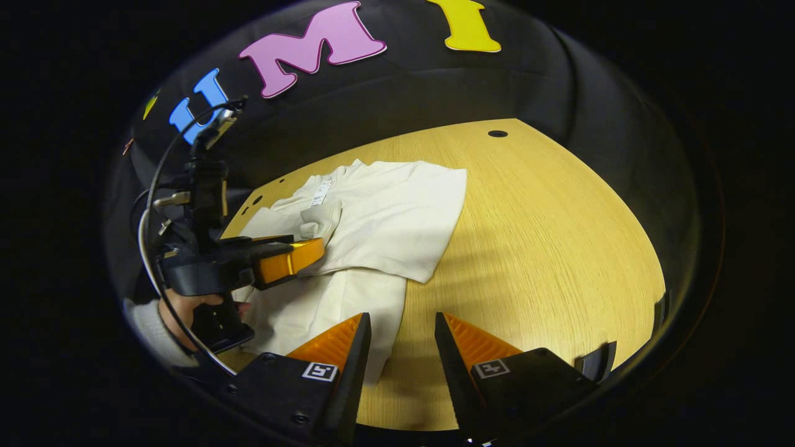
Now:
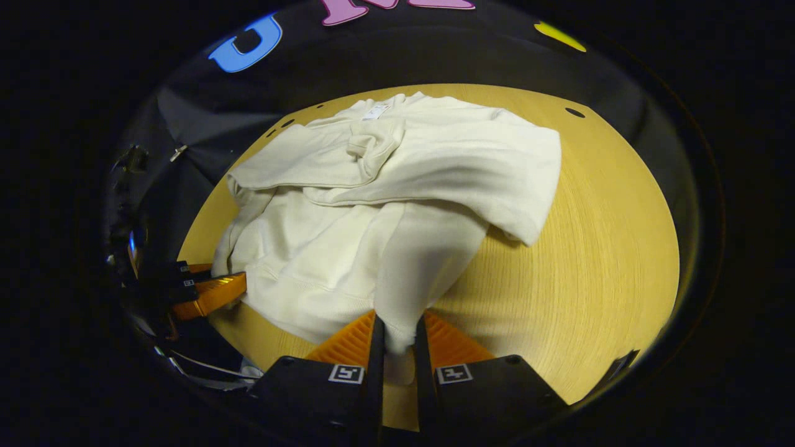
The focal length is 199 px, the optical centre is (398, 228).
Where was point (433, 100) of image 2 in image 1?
[366, 168]
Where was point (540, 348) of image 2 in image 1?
hidden
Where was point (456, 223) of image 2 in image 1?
[374, 280]
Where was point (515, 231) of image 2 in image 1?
[410, 280]
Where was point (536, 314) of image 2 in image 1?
hidden
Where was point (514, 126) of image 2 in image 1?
[426, 181]
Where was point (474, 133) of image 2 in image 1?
[391, 200]
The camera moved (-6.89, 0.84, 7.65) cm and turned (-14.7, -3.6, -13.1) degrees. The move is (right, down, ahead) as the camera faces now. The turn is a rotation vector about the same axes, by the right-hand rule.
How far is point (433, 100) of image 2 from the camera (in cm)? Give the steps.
Match in image 1: (366, 168)
Lens distortion: too large to triangulate
Depth by eye ≈ 31.0 cm
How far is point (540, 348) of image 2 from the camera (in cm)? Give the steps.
Match in image 1: hidden, so can't triangulate
Depth by eye ≈ 9.5 cm
